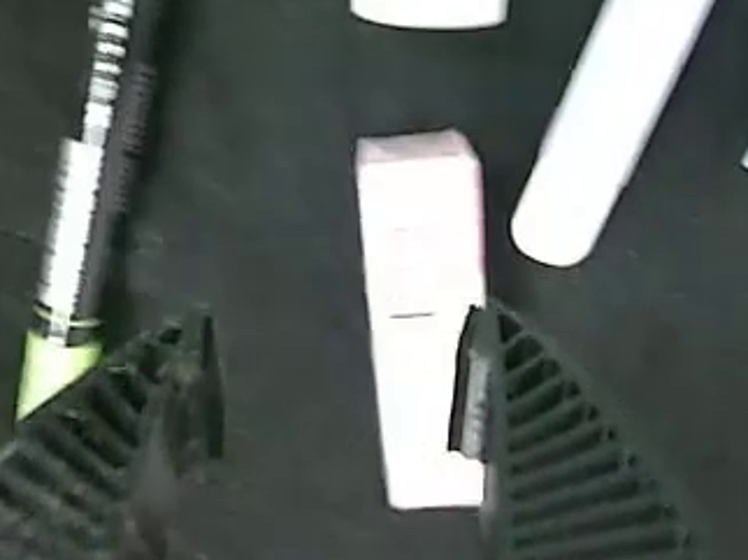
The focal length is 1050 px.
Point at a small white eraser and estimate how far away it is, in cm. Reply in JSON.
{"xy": [416, 182], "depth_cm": 15.2}
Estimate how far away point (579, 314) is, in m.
0.175
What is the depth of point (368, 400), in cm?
18.3
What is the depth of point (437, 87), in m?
0.164
